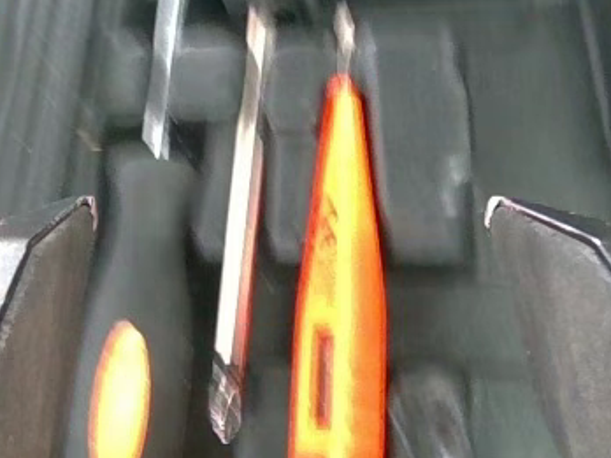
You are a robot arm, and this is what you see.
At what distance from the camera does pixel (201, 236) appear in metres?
~0.15 meters
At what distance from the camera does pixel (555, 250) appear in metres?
~0.10 meters
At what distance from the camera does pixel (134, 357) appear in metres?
~0.14 meters
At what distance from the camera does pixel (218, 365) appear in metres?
~0.14 meters
